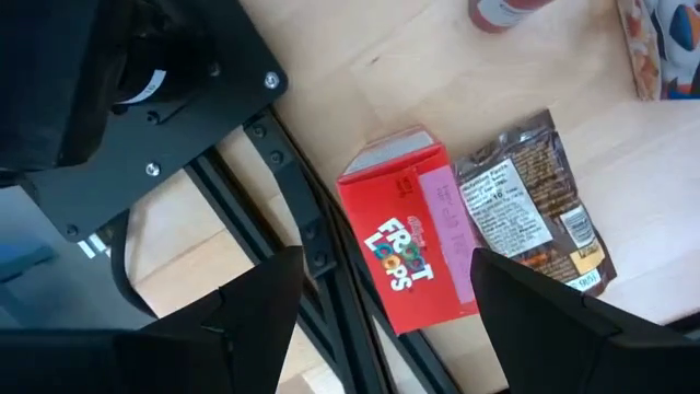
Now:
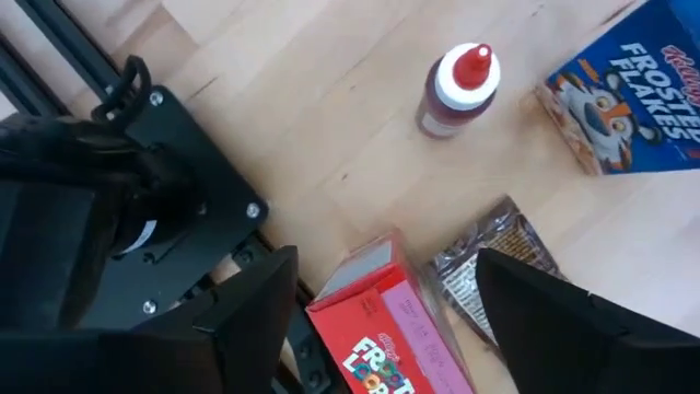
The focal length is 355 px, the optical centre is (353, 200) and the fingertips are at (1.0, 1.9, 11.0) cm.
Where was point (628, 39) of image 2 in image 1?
out of view
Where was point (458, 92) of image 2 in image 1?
out of view
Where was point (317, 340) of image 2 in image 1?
[326, 223]
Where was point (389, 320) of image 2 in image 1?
[422, 204]
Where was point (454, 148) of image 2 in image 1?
[503, 44]
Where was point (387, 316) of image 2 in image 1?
[421, 200]
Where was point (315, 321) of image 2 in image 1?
[342, 195]
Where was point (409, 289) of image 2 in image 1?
[450, 175]
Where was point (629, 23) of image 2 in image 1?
out of view
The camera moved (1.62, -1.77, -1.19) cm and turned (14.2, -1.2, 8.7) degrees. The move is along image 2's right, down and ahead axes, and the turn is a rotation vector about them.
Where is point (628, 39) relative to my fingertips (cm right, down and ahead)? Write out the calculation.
In image 1: out of view, so can't triangulate
Estimated depth ≈ 15.0 cm
Right of the camera ≈ 11.8 cm
Down from the camera ≈ -6.9 cm
Offset = (right, down, depth) − fingertips = (11.8, -6.9, 15.0) − (1.0, 1.9, 11.0) = (10.8, -8.8, 4.0) cm
Between the fingers? no
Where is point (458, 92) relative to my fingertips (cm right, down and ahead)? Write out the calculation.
In image 1: out of view, so can't triangulate
Estimated depth ≈ 15.7 cm
Right of the camera = (x − centre x) × depth / focal length = (458 − 353) × 15.7 / 355 = 4.6 cm
Down from the camera = (y − centre y) × depth / focal length = (92 − 200) × 15.7 / 355 = -4.8 cm
Offset = (right, down, depth) − fingertips = (4.6, -4.8, 15.7) − (1.0, 1.9, 11.0) = (3.6, -6.7, 4.7) cm
Between the fingers? no
